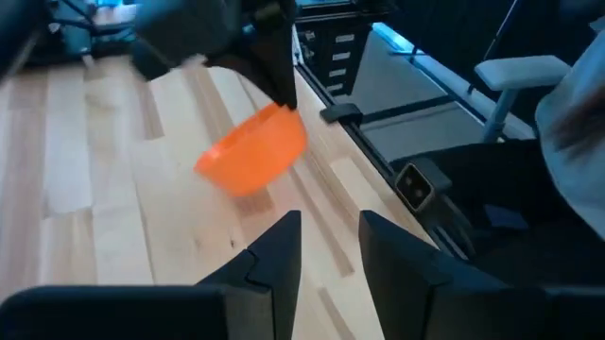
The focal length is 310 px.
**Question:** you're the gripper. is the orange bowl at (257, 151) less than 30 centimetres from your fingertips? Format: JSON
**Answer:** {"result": true}

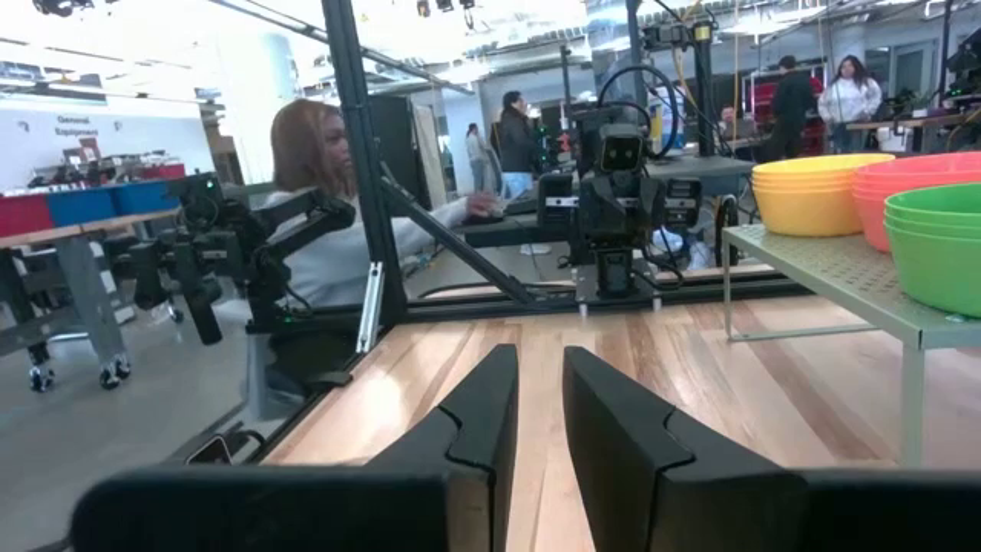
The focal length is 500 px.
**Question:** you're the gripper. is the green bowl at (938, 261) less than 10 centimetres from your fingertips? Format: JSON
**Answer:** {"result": false}

